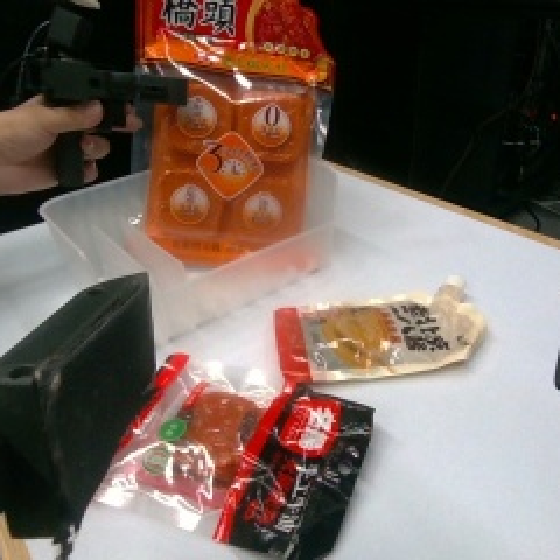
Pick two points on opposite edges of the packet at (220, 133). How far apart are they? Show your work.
Actual span ≈ 16.1 cm
Edges: (150, 133), (323, 133)
Span in the image = 323 - 150 = 173 px
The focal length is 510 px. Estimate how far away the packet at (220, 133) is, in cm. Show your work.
Distance from the camera = focal length * actual span / span in the image = 510 * 16.1 / 173 = 47.5 cm
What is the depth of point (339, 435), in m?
0.305
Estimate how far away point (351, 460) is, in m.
0.290
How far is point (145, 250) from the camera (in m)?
0.439
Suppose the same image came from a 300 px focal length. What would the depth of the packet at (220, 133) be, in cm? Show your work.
Distance from the camera = focal length * actual span / span in the image = 300 * 16.1 / 173 = 27.9 cm
